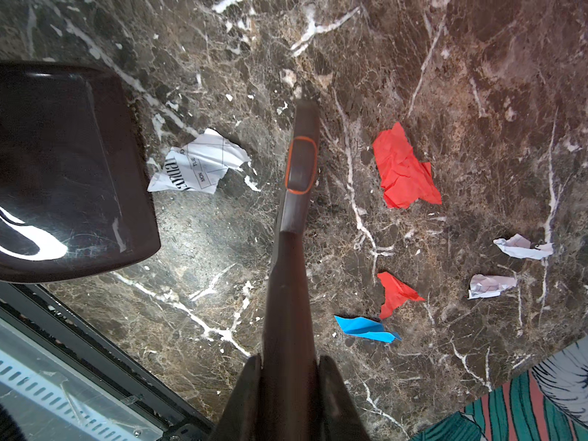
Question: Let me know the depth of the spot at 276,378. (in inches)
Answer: ~3.1 inches

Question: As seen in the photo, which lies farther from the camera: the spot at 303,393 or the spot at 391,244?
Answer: the spot at 391,244

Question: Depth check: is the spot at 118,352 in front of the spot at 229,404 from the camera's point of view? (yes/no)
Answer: no

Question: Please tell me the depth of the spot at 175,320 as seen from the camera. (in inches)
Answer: ~11.8 inches

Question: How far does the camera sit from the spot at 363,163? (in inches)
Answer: ~11.1 inches

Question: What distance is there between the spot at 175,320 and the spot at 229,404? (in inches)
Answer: ~10.8 inches

